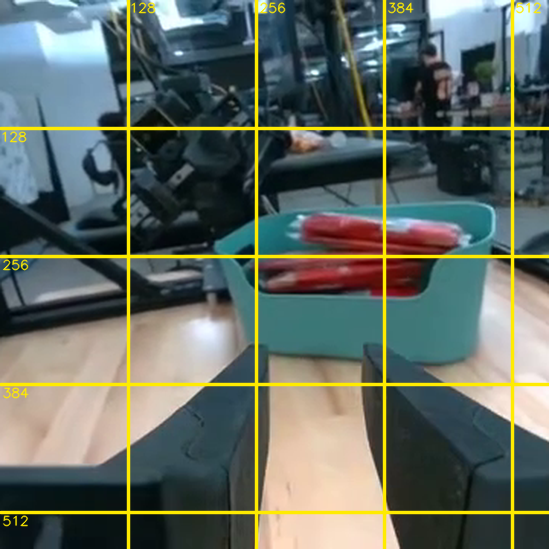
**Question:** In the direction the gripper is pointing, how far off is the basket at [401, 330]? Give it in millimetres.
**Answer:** 306

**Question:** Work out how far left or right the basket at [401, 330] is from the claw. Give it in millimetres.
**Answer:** 104 to the right

